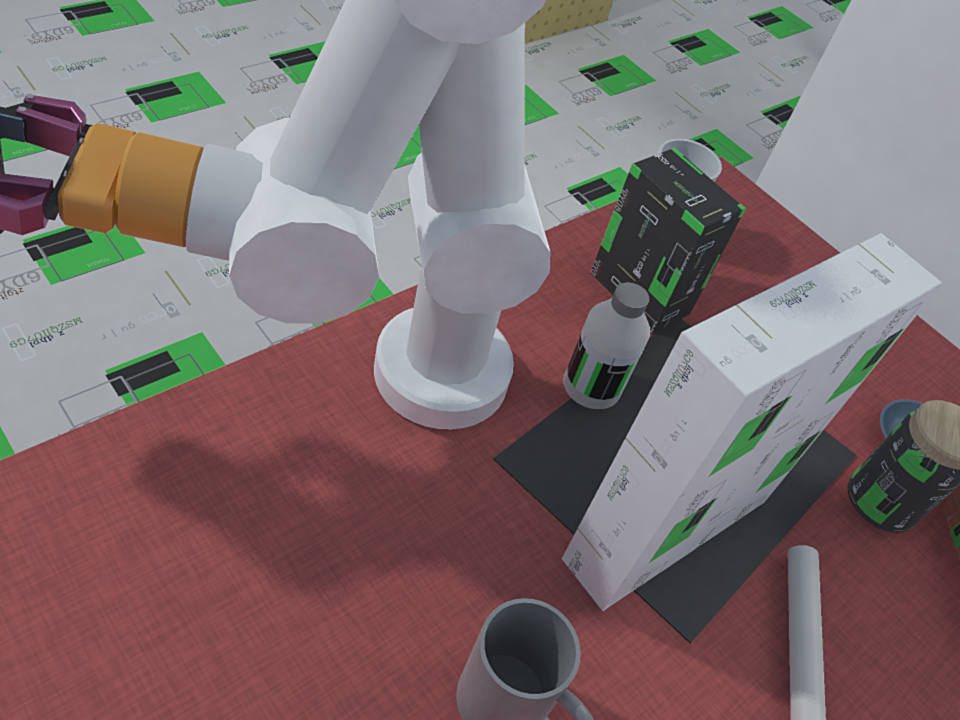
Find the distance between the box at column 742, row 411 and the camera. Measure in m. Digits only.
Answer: 0.524
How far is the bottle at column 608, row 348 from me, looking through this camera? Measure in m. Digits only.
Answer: 0.788
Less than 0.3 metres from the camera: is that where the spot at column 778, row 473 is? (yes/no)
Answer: No
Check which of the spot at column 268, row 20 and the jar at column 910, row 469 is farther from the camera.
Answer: spot at column 268, row 20
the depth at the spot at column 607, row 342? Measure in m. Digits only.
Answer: 0.786
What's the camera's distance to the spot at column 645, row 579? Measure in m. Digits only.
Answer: 0.734
